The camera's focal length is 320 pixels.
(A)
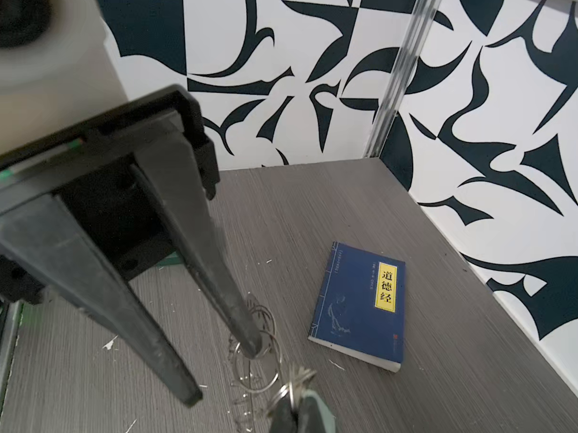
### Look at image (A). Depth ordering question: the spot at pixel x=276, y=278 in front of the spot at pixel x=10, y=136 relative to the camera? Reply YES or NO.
NO

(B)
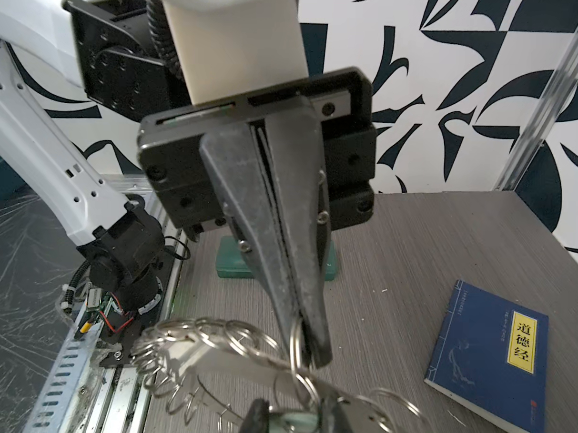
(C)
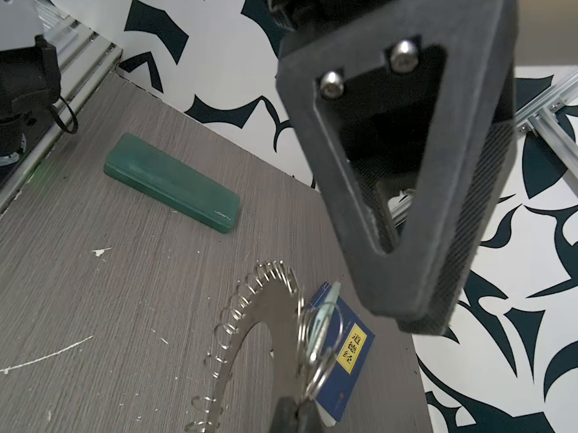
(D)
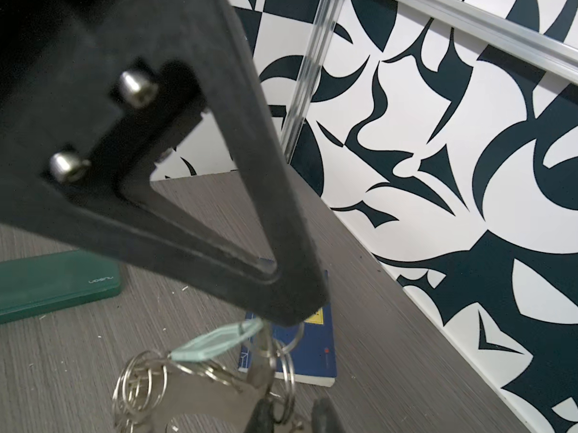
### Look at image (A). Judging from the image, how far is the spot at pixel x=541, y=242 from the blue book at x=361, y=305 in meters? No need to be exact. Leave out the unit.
0.32

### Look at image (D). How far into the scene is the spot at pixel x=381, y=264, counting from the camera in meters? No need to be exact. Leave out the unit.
0.69

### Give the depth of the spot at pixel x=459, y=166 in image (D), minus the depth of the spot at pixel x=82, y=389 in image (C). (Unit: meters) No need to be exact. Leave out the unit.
0.23

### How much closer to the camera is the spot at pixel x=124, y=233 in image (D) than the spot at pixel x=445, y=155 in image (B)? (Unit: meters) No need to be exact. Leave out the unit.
0.66

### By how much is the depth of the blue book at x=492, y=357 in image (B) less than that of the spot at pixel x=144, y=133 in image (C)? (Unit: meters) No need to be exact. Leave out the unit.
0.12

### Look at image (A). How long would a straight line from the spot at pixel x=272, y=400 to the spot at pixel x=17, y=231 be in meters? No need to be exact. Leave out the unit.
0.33

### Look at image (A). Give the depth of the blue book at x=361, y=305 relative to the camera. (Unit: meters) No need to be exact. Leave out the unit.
0.48

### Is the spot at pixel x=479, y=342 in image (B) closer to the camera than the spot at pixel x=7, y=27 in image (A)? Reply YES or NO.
NO

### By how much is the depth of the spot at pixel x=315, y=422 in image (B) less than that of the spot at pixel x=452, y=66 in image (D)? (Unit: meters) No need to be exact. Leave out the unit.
0.43

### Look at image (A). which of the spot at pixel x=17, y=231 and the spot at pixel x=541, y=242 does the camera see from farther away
spot at pixel x=541, y=242

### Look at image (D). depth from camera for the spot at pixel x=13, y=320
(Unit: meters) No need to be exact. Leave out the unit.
0.37

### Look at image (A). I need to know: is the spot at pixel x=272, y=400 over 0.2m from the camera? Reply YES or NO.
YES

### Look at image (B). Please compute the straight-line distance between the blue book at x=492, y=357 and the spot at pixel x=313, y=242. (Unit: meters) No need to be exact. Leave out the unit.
0.45

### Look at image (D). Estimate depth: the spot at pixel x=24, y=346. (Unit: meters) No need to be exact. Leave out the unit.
0.36

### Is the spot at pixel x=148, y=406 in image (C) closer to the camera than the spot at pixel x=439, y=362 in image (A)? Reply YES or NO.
YES

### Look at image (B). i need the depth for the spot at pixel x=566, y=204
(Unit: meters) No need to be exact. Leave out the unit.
0.63

